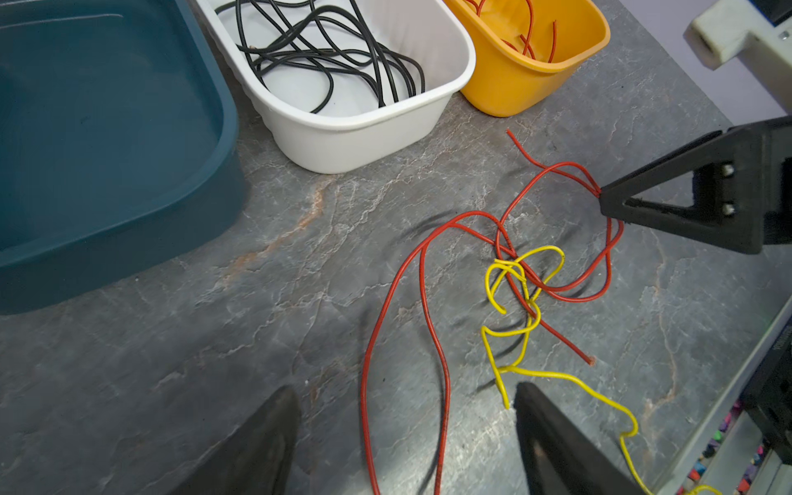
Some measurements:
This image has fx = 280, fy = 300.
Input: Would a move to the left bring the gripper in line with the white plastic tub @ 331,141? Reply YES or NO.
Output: YES
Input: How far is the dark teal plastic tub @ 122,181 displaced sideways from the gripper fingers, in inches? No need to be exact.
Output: 7 in left or so.
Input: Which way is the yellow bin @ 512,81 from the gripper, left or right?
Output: Right, as far as I can tell.
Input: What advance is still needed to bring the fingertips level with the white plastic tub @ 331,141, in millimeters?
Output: 116 mm forward.
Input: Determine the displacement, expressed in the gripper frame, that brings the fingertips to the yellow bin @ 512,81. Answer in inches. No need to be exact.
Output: The gripper should go 4 in right, 4 in up and 8 in forward.
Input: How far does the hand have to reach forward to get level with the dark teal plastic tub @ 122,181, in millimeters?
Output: Estimated 113 mm.
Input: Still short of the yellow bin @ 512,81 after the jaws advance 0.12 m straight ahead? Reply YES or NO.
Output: YES
